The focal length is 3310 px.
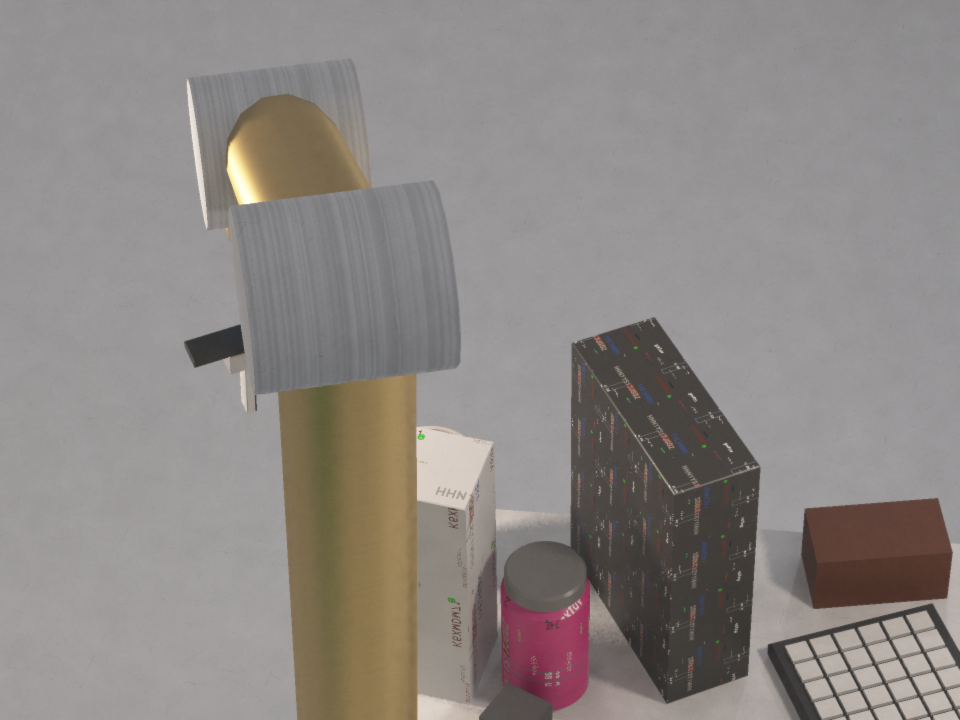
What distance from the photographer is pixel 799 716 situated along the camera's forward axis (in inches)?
93.63

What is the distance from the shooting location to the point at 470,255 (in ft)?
13.027

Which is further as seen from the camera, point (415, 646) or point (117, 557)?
point (117, 557)

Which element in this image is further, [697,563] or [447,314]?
[697,563]

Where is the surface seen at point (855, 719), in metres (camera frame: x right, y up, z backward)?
(0.268, -0.256, -2.357)

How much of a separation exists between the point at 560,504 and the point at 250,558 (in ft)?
1.143

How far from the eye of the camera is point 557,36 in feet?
14.038

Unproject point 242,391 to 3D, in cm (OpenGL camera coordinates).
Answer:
(-15.1, -2.0, -210.5)

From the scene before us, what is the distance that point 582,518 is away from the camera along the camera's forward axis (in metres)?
2.451

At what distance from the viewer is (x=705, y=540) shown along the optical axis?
7.509ft

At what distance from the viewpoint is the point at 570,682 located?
236.8 cm

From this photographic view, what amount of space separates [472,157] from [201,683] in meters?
0.904

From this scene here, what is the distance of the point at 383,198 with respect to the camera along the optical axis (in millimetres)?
1532

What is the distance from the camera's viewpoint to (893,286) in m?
3.919

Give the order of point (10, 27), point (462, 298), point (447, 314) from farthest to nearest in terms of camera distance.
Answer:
point (10, 27)
point (462, 298)
point (447, 314)

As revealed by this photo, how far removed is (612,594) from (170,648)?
3.844 feet

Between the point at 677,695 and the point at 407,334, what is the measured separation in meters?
0.923
